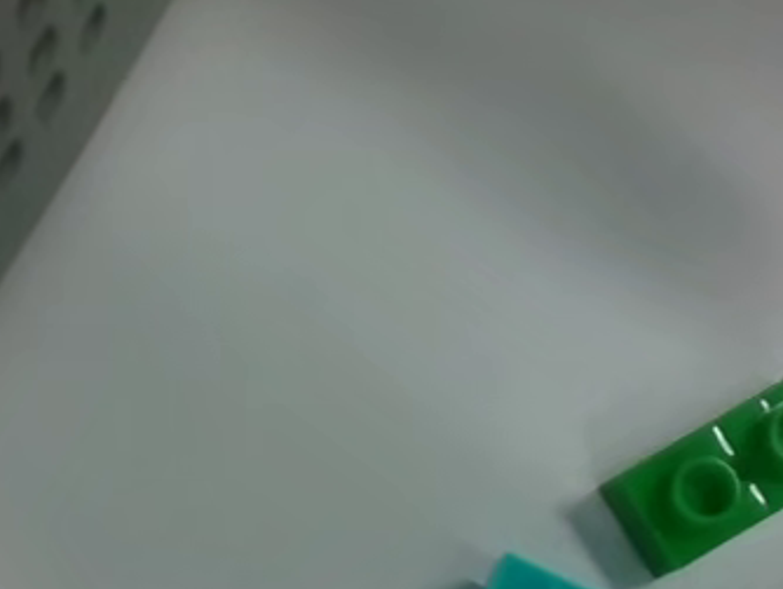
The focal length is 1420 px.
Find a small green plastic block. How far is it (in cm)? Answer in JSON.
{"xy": [774, 447], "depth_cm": 19.3}
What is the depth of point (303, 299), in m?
0.21
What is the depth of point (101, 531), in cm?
19.8
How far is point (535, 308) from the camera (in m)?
0.21
